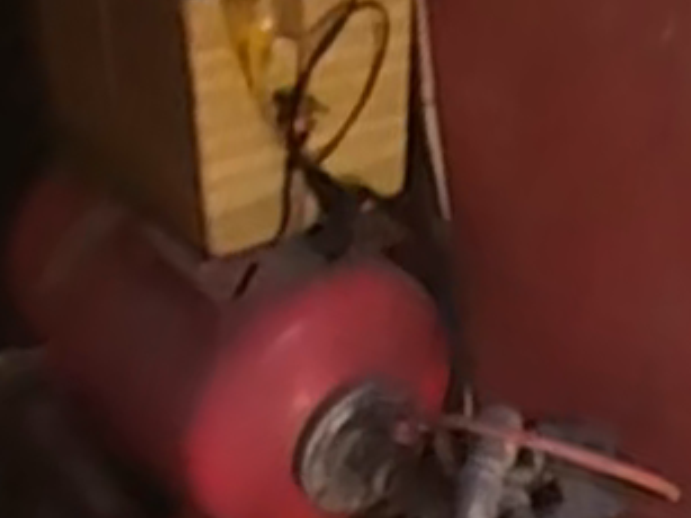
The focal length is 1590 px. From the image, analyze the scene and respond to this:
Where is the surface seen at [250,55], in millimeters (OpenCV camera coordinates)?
(-86, -185, 1446)

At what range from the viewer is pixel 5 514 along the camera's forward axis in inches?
81.96

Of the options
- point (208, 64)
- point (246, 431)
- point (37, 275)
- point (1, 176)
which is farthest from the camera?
point (1, 176)

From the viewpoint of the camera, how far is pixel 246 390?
156.9 centimetres

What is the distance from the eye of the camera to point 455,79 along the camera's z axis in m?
1.56

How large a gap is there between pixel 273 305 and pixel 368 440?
16.1 cm

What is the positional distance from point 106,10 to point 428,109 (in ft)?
1.11

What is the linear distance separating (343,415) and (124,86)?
0.41 metres

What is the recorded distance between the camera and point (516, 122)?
1542 millimetres

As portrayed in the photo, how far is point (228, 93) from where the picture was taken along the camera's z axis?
1453 millimetres

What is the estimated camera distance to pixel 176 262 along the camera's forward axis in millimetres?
1563

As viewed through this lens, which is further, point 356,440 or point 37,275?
point 37,275

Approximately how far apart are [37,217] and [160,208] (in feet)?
0.87

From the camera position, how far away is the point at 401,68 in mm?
1540

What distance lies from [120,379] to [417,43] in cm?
48.7

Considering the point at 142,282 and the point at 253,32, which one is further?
the point at 142,282

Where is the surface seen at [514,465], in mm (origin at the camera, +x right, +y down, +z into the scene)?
(145, 178, 1384)

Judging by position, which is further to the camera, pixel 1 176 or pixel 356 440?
pixel 1 176

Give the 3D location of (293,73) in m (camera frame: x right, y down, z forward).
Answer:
(-0.048, -0.171, 1.464)

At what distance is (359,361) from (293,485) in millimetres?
145

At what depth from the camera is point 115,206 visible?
178.5cm

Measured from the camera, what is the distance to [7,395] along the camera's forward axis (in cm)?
221.0

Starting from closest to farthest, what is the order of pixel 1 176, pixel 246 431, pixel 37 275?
pixel 246 431 → pixel 37 275 → pixel 1 176
